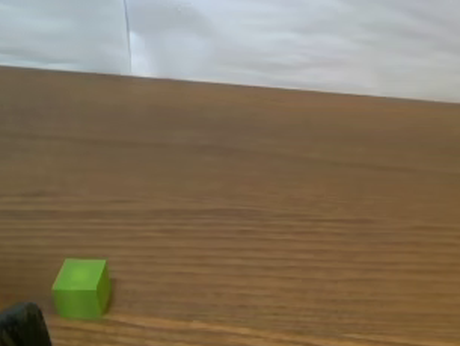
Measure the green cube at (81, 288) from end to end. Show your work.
Physical size ≈ 3.7 cm
Opposite edges: (81, 259), (81, 318)
Size in the image = 318 - 259 = 59 px
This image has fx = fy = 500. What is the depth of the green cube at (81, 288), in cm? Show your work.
Depth = focal length · physical size / size in the image = 500 · 3.7 / 59 = 31.4 cm
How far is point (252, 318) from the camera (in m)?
0.32
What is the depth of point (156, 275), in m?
0.35
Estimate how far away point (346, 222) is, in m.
0.41
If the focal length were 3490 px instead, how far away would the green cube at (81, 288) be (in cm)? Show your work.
Depth = focal length · physical size / size in the image = 3490 · 3.7 / 59 = 218.9 cm
